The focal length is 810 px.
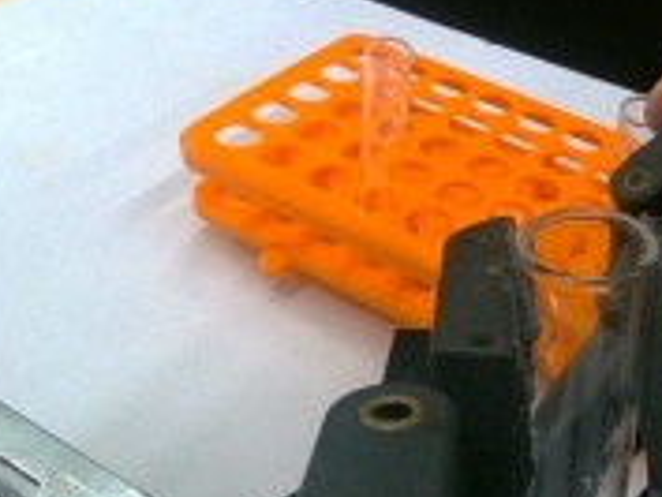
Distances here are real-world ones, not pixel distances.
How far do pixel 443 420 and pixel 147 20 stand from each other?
0.482m

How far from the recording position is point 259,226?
339mm

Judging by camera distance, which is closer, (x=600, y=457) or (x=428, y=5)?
(x=600, y=457)

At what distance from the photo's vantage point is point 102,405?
298mm

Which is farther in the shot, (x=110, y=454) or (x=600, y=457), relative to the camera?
(x=110, y=454)

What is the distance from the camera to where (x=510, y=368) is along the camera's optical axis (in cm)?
7.6

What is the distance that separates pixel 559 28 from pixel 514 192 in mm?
893

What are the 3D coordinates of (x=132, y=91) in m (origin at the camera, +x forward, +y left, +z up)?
(0.454, 0.099, 0.081)

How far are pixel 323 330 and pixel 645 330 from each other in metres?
0.240

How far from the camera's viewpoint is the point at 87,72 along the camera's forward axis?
0.468 meters

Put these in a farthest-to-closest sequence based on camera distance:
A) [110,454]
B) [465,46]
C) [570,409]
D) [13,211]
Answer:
[465,46] → [13,211] → [110,454] → [570,409]

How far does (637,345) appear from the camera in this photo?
3.40 inches

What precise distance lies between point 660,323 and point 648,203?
56mm

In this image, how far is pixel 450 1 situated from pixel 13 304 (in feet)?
3.349

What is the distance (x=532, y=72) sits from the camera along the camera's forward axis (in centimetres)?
46.2

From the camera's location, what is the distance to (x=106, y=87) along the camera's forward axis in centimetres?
45.6

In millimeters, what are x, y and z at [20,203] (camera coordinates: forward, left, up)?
(382, 129, 19)

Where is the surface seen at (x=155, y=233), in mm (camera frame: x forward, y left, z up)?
(367, 72, 6)

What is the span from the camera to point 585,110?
0.428 metres

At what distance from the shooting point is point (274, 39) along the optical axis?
50.1 centimetres

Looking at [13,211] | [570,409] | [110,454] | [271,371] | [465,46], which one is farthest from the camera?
[465,46]

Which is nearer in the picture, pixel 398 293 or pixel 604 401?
pixel 604 401

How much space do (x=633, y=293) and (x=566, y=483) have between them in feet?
0.076
